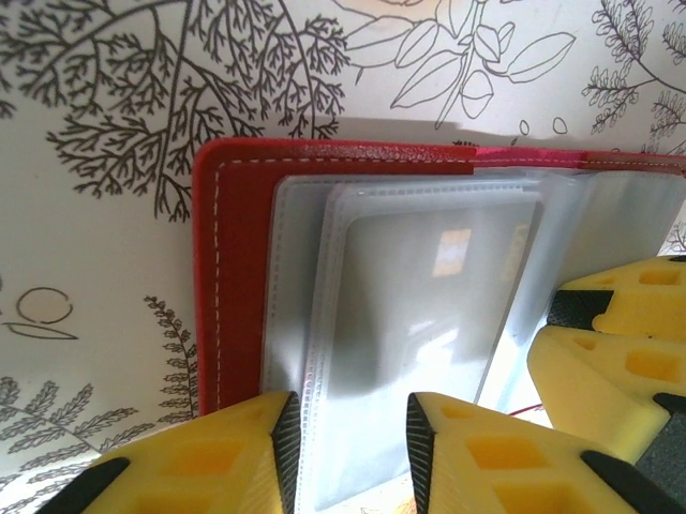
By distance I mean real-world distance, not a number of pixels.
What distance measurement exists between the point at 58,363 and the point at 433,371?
8.4 centimetres

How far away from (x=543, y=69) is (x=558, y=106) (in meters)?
0.012

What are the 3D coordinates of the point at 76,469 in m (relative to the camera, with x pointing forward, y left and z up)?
(0.086, 0.056, -0.044)

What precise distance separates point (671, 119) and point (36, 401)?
0.181m

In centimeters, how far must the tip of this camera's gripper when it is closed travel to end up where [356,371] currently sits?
0.9

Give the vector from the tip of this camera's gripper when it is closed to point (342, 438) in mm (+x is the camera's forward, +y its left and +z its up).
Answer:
(10, 3, -11)

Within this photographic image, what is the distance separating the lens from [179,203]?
0.071 metres

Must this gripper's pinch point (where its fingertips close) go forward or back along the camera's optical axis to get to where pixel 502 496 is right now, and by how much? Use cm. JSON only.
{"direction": "back", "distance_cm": 3.8}

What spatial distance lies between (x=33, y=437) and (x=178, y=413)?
0.026m

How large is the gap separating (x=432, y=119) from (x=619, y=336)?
2.87 inches

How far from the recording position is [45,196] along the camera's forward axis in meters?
0.062

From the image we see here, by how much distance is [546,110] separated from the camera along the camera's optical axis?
0.334 ft

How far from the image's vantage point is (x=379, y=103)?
0.263 ft

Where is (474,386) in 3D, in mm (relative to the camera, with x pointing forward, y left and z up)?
(127, -39, -39)

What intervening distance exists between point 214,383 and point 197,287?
0.074 feet

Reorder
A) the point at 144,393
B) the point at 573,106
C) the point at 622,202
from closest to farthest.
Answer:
the point at 144,393
the point at 573,106
the point at 622,202

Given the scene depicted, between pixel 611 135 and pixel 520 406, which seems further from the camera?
pixel 520 406

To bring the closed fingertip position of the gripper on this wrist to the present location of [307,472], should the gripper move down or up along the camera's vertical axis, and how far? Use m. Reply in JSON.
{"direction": "down", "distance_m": 0.020}

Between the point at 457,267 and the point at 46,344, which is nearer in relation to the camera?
the point at 46,344

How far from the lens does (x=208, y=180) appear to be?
2.70 inches

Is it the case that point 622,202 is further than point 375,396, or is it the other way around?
point 622,202

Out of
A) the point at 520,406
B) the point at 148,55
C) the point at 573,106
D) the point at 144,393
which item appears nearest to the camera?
the point at 148,55

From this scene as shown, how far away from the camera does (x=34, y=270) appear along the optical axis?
2.58 inches

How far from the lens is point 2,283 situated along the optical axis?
0.211 ft

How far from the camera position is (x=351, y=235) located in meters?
0.078

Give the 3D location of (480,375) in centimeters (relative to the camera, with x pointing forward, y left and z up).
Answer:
(12.6, -4.1, -3.6)

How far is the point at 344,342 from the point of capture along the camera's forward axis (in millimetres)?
90
